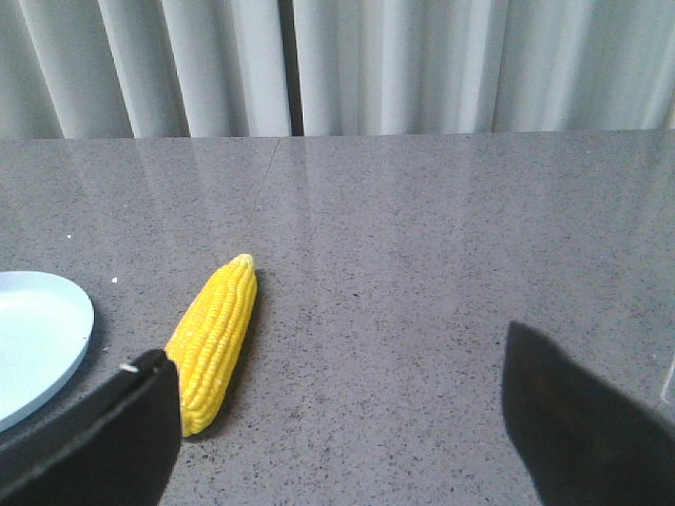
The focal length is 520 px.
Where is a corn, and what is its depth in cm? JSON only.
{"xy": [205, 343], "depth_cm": 36.2}
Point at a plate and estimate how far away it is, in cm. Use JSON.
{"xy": [45, 310], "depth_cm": 45.5}
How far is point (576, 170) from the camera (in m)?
0.643
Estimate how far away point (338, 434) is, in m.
0.349
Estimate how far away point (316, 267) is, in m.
0.503
